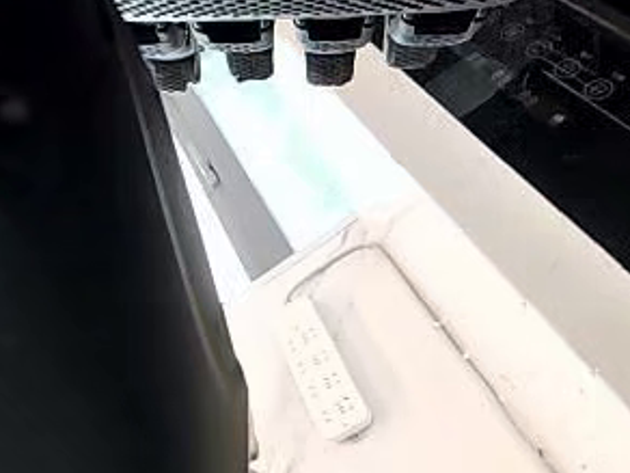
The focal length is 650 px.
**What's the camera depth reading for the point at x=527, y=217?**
32.5 cm

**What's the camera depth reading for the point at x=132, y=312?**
5.2 cm

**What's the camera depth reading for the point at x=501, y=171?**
34.2 cm

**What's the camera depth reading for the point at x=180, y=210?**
6.1 cm

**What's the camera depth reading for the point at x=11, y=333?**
4.7 cm

